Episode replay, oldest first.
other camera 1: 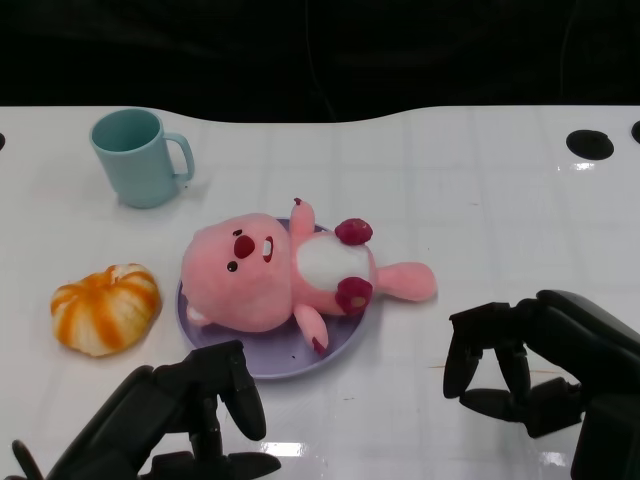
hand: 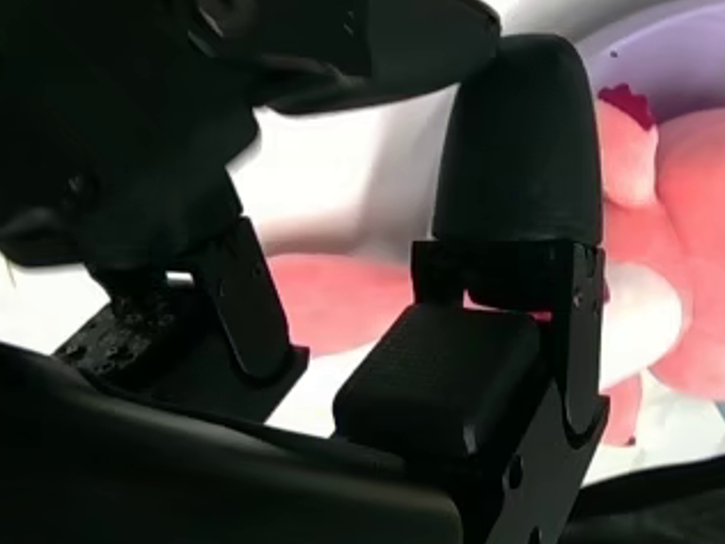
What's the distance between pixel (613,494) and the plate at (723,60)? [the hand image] 73.0 cm
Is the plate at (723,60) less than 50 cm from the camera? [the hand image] yes
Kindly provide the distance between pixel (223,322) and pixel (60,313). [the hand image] 23.0 cm
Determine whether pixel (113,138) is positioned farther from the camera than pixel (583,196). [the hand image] no
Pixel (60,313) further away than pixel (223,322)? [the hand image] yes
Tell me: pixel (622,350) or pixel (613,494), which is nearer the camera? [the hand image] pixel (622,350)
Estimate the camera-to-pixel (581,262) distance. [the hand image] 12.4 cm
